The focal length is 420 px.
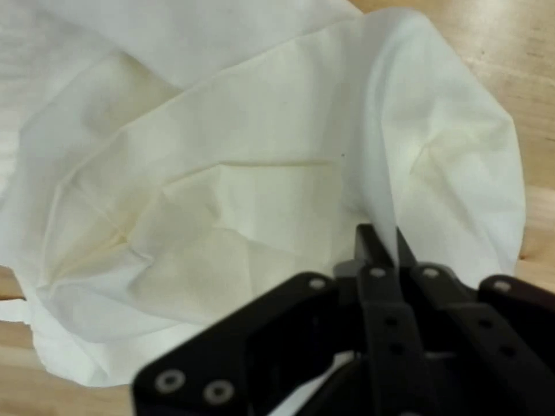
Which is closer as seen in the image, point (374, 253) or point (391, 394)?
point (391, 394)

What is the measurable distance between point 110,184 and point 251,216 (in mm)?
79

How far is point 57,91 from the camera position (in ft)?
0.752

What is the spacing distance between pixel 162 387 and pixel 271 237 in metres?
0.146

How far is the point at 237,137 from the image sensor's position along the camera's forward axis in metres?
0.220

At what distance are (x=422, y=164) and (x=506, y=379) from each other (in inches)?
5.00

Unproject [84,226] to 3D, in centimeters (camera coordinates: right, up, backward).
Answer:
(-10.7, -1.0, -24.4)

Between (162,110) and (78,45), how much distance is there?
5.2 centimetres

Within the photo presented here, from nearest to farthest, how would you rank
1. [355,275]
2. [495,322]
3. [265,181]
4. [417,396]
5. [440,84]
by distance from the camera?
[417,396]
[495,322]
[355,275]
[440,84]
[265,181]

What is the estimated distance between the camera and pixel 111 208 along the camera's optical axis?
239mm

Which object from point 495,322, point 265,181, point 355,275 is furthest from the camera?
point 265,181

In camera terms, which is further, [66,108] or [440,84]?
[66,108]

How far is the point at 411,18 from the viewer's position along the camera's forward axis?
170mm

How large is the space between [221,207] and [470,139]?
5.04 inches

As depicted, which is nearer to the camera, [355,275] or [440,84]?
[355,275]

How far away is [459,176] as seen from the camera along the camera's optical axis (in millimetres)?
186

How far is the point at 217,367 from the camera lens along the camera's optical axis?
0.289ft

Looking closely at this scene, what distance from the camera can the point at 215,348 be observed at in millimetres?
93

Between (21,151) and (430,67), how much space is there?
0.216 m

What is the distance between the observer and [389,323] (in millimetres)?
94

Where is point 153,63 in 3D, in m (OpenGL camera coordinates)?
(-0.061, 0.071, -0.214)

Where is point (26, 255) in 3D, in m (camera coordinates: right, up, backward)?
(-0.148, -0.028, -0.262)

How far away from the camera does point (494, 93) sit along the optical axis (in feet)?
0.726
